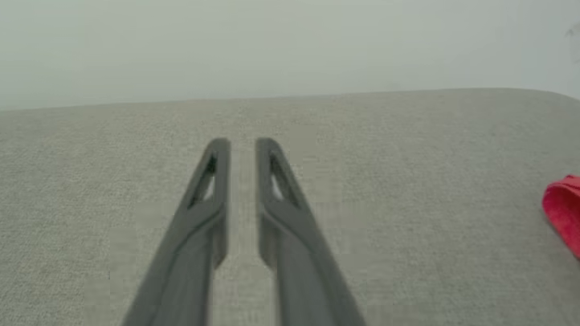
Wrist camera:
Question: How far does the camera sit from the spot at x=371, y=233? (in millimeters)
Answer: 288mm

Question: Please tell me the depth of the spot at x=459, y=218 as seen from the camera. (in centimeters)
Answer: 30.3cm

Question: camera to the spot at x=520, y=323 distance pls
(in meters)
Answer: 0.237m

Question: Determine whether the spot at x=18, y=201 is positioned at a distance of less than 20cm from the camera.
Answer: No

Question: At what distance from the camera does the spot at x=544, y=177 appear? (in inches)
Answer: 13.6in

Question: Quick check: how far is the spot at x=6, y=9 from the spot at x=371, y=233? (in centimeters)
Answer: 68.6cm

